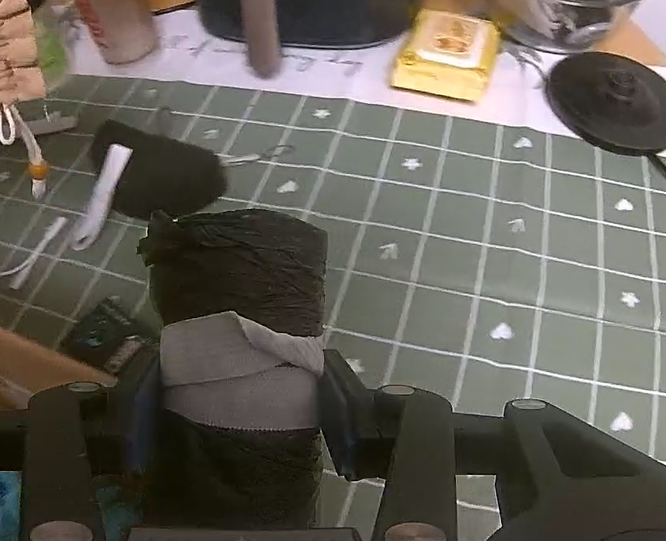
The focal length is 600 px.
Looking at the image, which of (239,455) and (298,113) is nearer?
(239,455)

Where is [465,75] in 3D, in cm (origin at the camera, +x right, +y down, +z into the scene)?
(12.8, -17.9, 53.9)

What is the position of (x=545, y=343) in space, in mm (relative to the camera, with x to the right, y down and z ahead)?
(152, 53, 410)

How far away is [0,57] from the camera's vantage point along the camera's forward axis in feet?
0.754

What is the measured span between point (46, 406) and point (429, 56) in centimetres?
53.3

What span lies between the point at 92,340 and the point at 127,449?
0.336 meters

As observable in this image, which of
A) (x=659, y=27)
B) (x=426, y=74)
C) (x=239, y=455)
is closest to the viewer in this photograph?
(x=239, y=455)

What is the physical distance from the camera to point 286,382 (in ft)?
0.399

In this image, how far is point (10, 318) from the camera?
1.456ft

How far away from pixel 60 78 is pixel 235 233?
60.8 cm

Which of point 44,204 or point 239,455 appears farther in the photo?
point 44,204

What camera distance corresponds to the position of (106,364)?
1.272ft

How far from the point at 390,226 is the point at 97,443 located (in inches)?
15.82

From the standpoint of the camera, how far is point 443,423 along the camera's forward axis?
0.089 m

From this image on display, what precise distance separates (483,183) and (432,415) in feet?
1.421

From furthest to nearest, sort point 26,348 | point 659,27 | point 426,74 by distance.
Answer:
1. point 659,27
2. point 426,74
3. point 26,348

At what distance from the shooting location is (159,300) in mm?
133

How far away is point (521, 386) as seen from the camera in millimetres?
393

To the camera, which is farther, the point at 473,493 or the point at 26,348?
the point at 473,493

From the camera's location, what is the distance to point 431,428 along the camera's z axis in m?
0.088

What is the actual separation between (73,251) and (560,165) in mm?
433

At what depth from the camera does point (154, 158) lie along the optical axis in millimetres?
477

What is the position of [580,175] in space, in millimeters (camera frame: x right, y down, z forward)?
(222, -79, 501)
